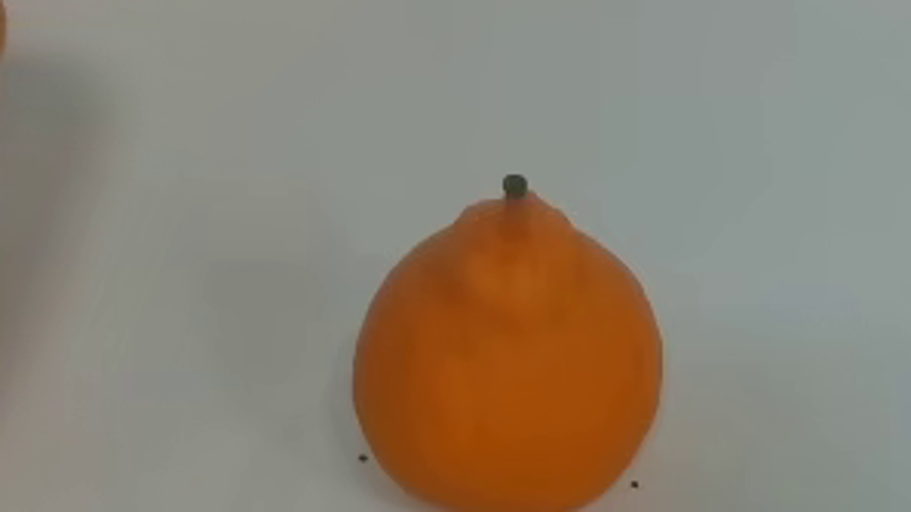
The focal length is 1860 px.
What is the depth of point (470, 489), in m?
0.475
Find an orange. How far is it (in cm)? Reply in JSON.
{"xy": [507, 366], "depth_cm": 45.5}
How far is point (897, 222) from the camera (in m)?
0.581
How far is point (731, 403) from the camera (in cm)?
52.9
